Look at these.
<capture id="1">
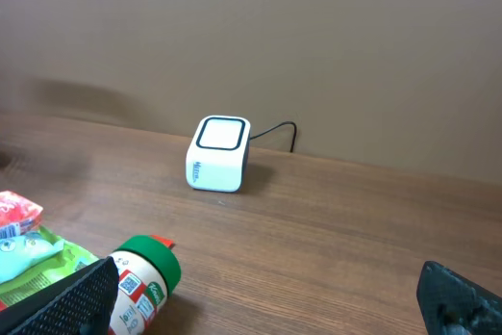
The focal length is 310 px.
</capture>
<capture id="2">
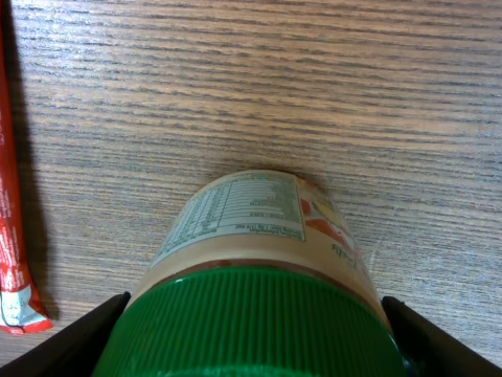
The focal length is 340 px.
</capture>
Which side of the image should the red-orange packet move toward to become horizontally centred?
right

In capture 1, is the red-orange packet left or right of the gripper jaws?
left

